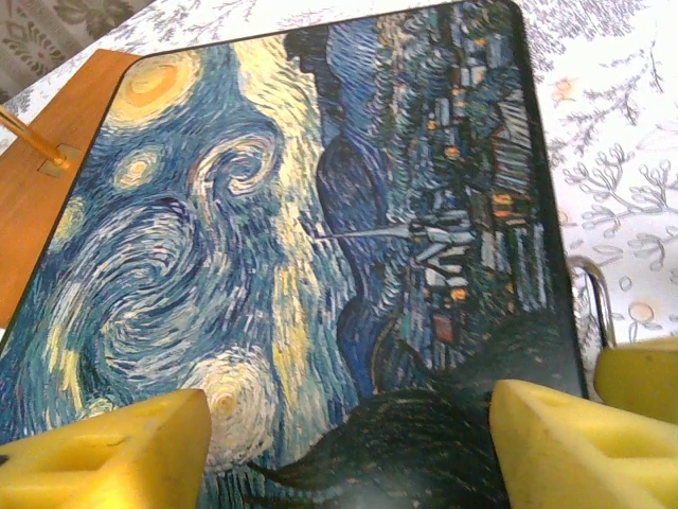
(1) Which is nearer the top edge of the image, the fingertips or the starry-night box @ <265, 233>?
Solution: The starry-night box @ <265, 233>
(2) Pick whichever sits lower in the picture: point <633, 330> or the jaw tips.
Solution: The jaw tips
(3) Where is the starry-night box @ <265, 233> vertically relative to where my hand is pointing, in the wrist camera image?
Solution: Up: 2.0 cm
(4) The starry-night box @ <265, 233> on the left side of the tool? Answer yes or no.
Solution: Yes
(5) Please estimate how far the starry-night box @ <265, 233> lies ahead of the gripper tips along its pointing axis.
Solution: 5.2 cm
